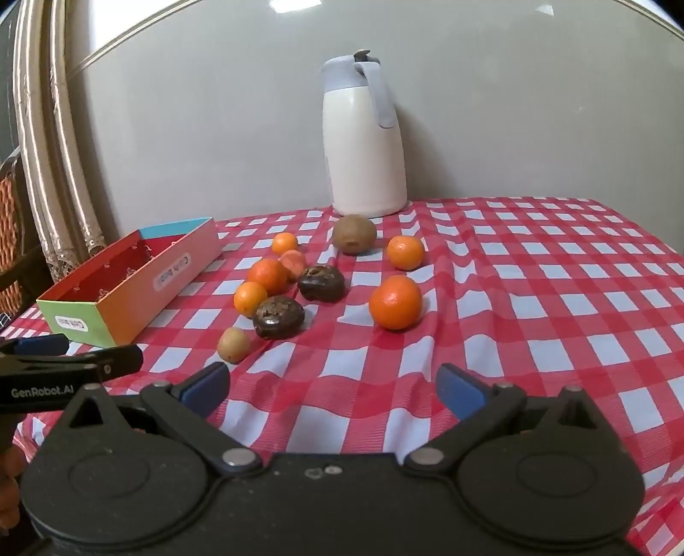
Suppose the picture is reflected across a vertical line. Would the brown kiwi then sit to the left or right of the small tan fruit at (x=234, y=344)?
left
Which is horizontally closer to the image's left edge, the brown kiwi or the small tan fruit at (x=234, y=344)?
the small tan fruit
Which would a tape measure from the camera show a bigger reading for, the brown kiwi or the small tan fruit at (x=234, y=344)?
the brown kiwi
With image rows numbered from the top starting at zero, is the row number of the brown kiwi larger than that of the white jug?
yes
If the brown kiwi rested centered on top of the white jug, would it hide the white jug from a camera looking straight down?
no
